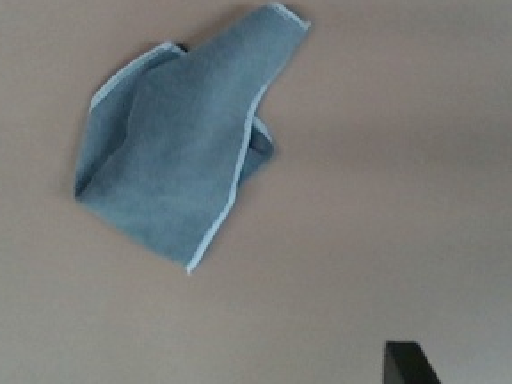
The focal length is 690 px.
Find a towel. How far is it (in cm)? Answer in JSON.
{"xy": [176, 137], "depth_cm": 48.3}
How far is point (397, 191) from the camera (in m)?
0.540
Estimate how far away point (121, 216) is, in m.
0.518
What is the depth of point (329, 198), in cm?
54.0
